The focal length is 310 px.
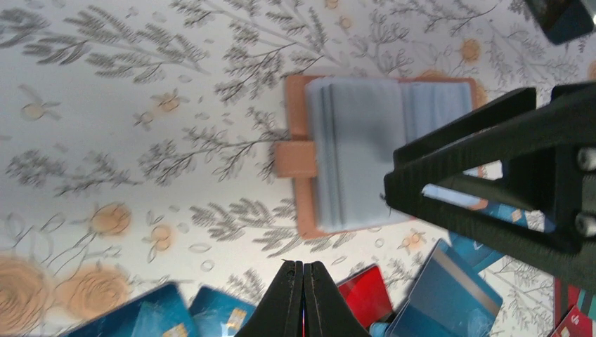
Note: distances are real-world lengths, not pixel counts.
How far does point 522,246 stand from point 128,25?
21.1 cm

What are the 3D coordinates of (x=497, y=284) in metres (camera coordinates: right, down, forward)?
(0.165, 0.098, 0.251)

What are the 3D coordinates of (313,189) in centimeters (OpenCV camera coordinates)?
(0.9, 1.4, 19.2)

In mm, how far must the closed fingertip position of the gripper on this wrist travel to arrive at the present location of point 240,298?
104

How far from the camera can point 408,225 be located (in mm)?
223

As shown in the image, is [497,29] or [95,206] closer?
[95,206]

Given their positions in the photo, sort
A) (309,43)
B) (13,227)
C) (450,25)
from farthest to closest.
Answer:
1. (450,25)
2. (309,43)
3. (13,227)

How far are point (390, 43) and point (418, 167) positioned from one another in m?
0.14

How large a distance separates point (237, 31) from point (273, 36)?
23 millimetres

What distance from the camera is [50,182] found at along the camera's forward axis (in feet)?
0.50

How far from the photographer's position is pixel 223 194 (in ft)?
0.59

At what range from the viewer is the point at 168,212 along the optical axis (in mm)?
170

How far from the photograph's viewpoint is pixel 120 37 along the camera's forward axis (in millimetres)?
165

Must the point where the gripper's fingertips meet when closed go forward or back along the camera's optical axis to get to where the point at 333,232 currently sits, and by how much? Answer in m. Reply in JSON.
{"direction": "forward", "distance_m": 0.092}

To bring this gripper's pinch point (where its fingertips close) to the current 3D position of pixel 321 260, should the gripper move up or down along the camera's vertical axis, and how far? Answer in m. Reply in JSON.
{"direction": "down", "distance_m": 0.026}

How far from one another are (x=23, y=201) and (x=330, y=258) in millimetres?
171

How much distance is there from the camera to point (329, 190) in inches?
7.29

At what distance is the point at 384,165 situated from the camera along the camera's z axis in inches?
7.97

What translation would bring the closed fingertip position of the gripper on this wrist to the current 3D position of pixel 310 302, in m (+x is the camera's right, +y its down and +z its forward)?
(0.001, -0.004, -0.027)

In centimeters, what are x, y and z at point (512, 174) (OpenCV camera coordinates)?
(11.2, 0.4, 15.8)

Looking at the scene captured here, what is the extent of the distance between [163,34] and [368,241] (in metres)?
0.18

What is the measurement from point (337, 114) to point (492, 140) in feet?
0.32

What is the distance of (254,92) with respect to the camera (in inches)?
7.42

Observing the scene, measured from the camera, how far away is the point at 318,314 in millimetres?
62

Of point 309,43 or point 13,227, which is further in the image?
point 309,43

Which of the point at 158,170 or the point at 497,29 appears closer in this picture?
the point at 158,170

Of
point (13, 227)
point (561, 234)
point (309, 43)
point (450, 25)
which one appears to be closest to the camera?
point (561, 234)
